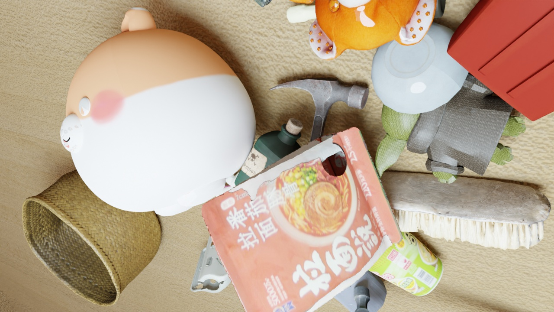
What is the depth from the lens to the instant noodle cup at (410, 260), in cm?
61.9
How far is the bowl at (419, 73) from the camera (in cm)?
43.6
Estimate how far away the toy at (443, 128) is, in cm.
46.9
